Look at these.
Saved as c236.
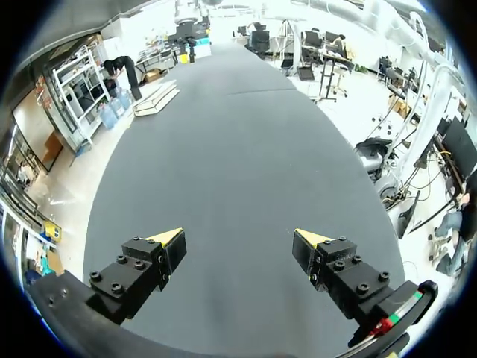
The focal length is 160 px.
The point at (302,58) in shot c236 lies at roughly 162 centimeters from the camera.
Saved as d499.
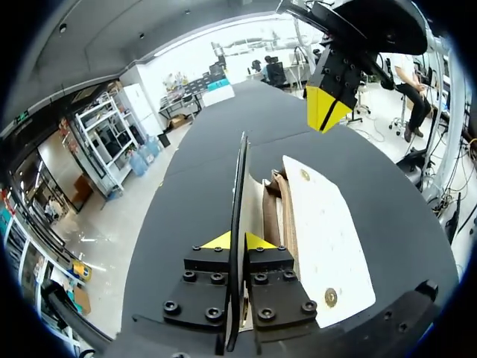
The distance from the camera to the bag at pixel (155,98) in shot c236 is 49 centimeters.
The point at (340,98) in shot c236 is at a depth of 202 centimeters.
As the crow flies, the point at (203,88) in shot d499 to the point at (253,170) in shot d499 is 528 centimeters.
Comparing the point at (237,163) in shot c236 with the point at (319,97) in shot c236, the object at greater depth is the point at (319,97) in shot c236.
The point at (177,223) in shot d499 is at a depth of 36 centimeters.
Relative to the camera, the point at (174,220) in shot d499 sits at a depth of 37 centimeters.
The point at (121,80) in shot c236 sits 290 centimeters from the camera.
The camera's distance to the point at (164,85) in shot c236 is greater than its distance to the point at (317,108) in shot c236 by 13 centimeters.
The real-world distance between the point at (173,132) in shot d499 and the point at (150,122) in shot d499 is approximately 85 centimeters.
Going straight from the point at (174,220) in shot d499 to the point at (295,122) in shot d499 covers 53 centimeters.
